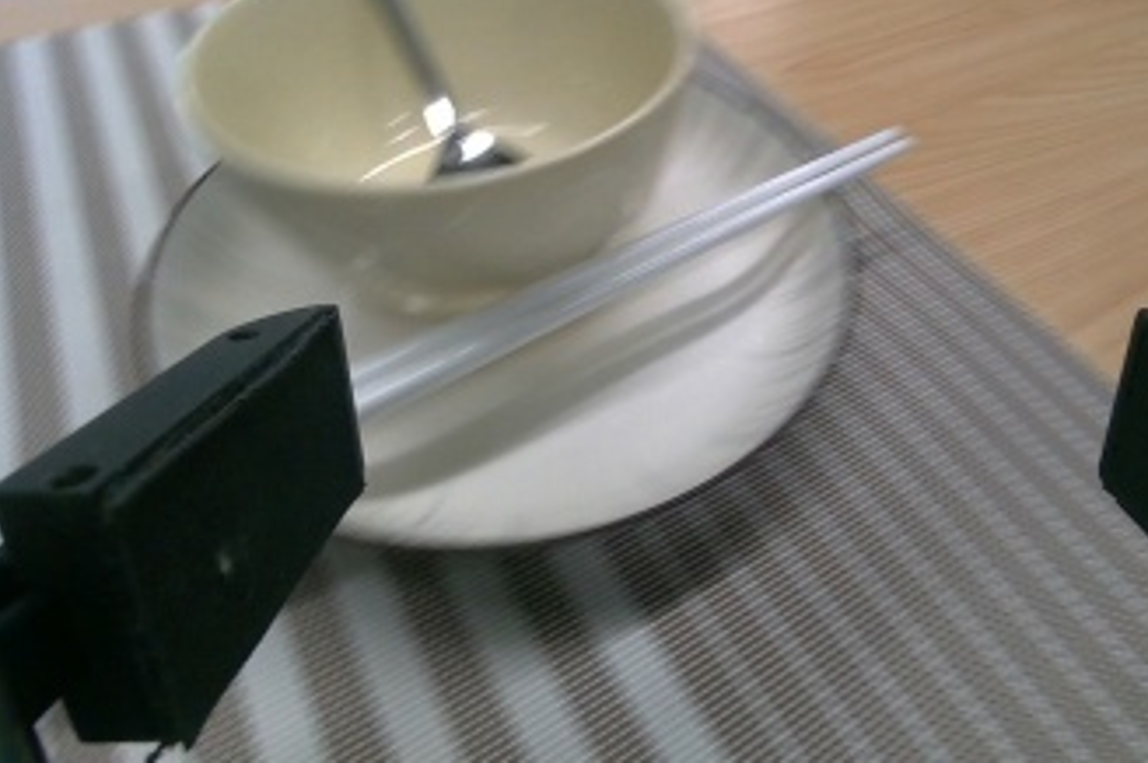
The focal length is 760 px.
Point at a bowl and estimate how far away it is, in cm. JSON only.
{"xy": [554, 26], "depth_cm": 22.3}
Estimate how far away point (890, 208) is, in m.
0.264
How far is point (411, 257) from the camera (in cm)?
16.6
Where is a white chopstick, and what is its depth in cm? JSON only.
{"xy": [484, 334], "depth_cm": 19.5}
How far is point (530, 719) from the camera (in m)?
0.156
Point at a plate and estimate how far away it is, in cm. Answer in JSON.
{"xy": [607, 418], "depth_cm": 19.6}
